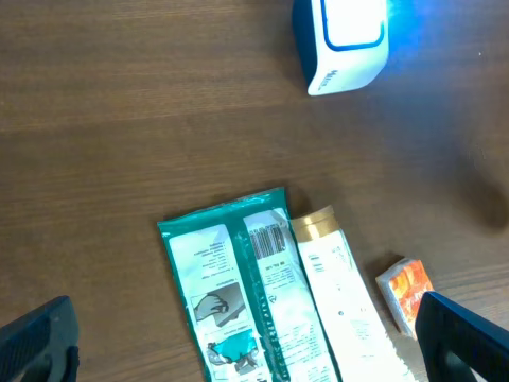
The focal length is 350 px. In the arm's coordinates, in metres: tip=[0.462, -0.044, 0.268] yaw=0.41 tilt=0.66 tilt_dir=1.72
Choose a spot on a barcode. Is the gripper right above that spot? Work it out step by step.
Barcode: at (267, 240)
Going straight down, the gripper lands at: (196, 270)
Offset right in the image: about 0.075 m
Offset up in the image: about 0.033 m
Image right, in the arm's axes = (cos(yaw), sin(yaw)) = (cos(0.41), sin(0.41)) = (0.917, 0.399)
Image up, in the arm's axes = (-sin(yaw), cos(yaw)) = (-0.399, 0.917)
Move = offset right * image right + offset up * image up = 0.075 * (0.917, 0.399) + 0.033 * (-0.399, 0.917) = (0.056, 0.060) m
New position = tip + move = (0.462, -0.044) + (0.056, 0.060) = (0.518, 0.016) m
Length of the move = sqrt(0.056^2 + 0.060^2) = 0.082 m
Lined up (within 0.02 m)? 0.082 >= 0.02, so no
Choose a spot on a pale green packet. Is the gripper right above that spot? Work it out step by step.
Pale green packet: at (253, 324)
Going straight down, the gripper lands at: (196, 270)
Offset right in the image: about 0.060 m
Offset up in the image: about -0.053 m
Image right, in the arm's axes = (cos(yaw), sin(yaw)) = (cos(0.41), sin(0.41)) = (0.917, 0.399)
Image up, in the arm's axes = (-sin(yaw), cos(yaw)) = (-0.399, 0.917)
Move = offset right * image right + offset up * image up = 0.060 * (0.917, 0.399) + (-0.053) * (-0.399, 0.917) = (0.076, -0.025) m
New position = tip + move = (0.462, -0.044) + (0.076, -0.025) = (0.538, -0.069) m
Length of the move = sqrt(0.076^2 + (-0.025)^2) = 0.080 m
Lined up (within 0.02 m)? 0.080 >= 0.02, so no
